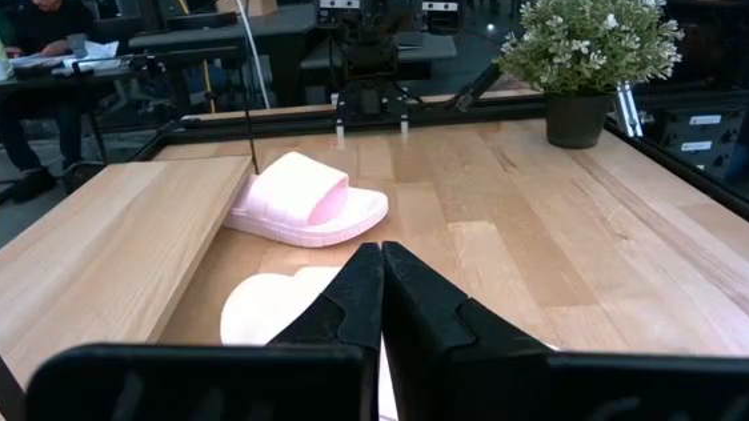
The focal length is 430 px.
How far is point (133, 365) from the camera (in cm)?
3.4
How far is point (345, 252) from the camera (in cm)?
42.9
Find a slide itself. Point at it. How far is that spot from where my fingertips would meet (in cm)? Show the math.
Where the fingertips would meet: pixel (381, 261), depth ≈ 11.0 cm
Slide itself: pixel (300, 208), depth ≈ 43.2 cm
Ahead = object depth - fingertip depth = 43.2 - 11.0 = 32.2 cm
Right of the fingertips ≈ -5.0 cm
Down from the fingertips ≈ 0.3 cm
Total distance = √(ahead² + right² + down²) = √(32.2² + (-5.0)² + 0.3²) = 32.6 cm
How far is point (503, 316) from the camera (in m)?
0.331
